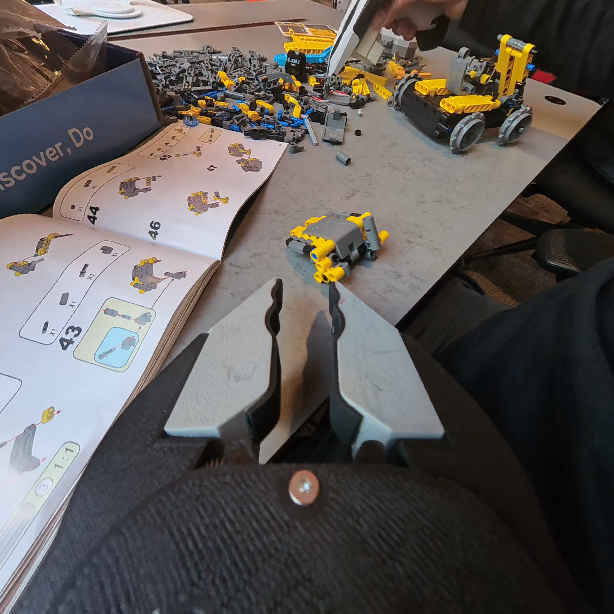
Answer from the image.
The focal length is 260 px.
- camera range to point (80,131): 196 millimeters
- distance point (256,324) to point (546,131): 520 millimeters
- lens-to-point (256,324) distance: 98 millimeters
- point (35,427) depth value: 115 millimeters
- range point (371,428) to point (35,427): 148 millimeters
